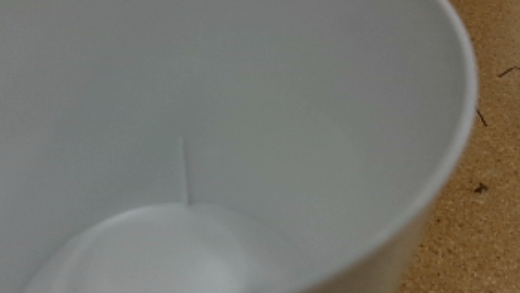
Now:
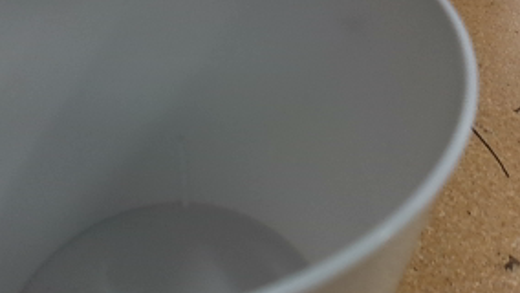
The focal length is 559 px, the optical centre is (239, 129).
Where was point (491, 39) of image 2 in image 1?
[485, 18]
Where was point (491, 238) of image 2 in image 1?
[466, 170]
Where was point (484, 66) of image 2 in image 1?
[476, 40]
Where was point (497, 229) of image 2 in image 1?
[471, 164]
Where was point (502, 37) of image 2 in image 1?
[495, 16]
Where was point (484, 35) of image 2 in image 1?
[479, 15]
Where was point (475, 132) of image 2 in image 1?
hidden
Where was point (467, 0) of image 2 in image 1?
out of view
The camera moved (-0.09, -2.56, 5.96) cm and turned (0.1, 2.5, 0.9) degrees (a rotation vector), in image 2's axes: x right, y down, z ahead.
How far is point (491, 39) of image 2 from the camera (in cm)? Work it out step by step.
In image 1: (485, 18)
Lens distortion: small
With the camera's turn undone = (485, 18) rotated by (-0.1, -2.5, -0.9) degrees = (455, 17)
Parallax in x = 455 - 491 = -36 px
Pixels from centre = 455 - 239 = 216 px
Depth = (focal length * move right - pixels from centre * move ahead) / parallax = (559 * (-0.09) - 216 * 5.96) / (-36) = (-50.31 - 1287.36) / (-36) = -1337.67 / (-36) = 37.2 cm
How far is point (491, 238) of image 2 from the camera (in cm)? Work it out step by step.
In image 1: (466, 170)
Lens distortion: small
With the camera's turn undone = (466, 170) rotated by (-0.1, -2.5, -0.9) degrees = (439, 167)
Parallax in y = 167 - 238 = -71 px
Pixels from centre = 167 - 129 = 38 px
Depth = (focal length * move down - pixels from centre * move ahead) / parallax = (559 * (-2.56) - 38 * 5.96) / (-71) = (-1431.04 - 226.48) / (-71) = -1657.52 / (-71) = 23.3 cm
